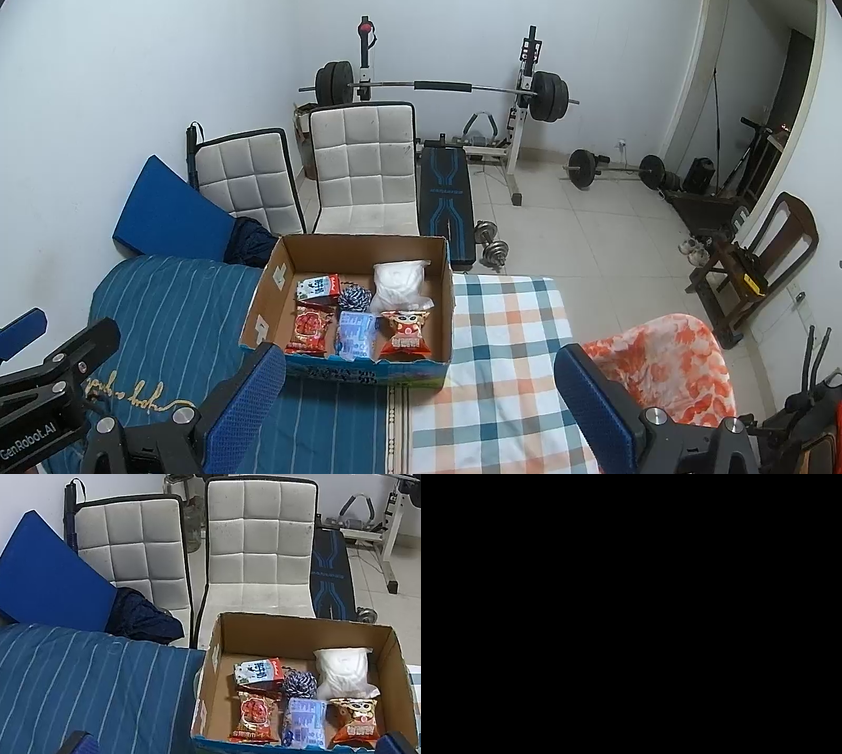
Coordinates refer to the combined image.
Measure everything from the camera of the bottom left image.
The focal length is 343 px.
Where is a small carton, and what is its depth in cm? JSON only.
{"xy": [258, 670], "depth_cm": 60.6}
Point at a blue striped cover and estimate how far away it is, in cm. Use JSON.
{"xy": [100, 700], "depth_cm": 59.0}
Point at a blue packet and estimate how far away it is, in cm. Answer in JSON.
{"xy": [304, 721], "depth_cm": 53.2}
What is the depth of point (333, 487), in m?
2.004
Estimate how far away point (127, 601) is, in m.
1.085
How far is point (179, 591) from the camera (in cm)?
116.5
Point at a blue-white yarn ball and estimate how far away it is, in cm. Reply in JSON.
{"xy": [300, 685], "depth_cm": 57.0}
